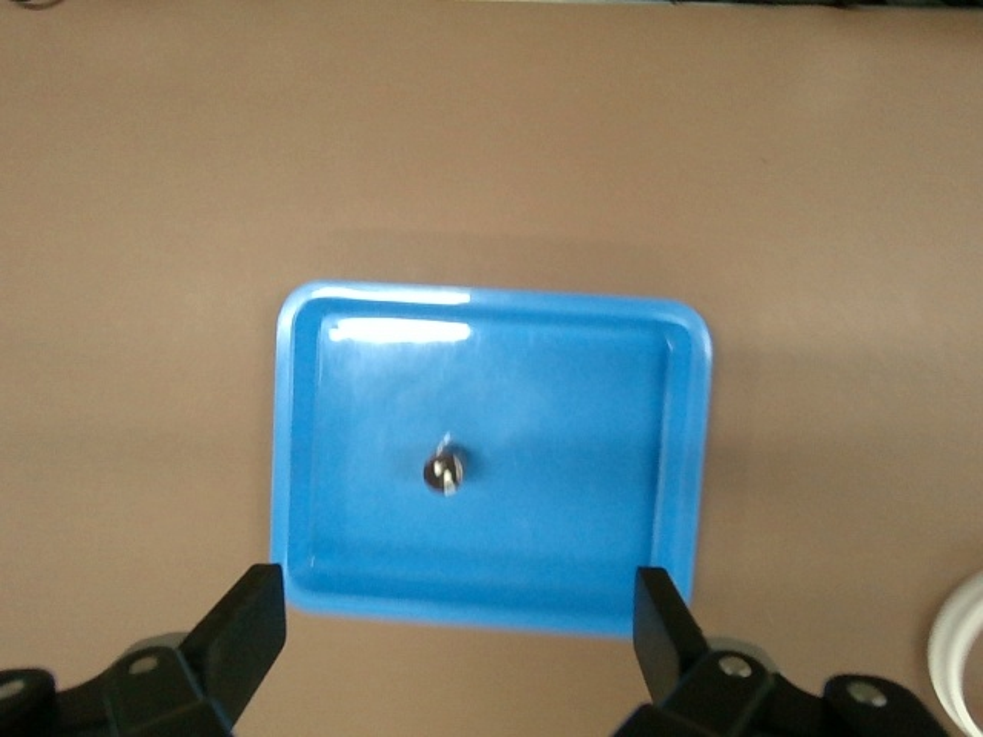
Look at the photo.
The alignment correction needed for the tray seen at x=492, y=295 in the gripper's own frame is 0.7 cm right and 9.7 cm up.
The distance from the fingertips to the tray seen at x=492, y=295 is 30.9 cm.
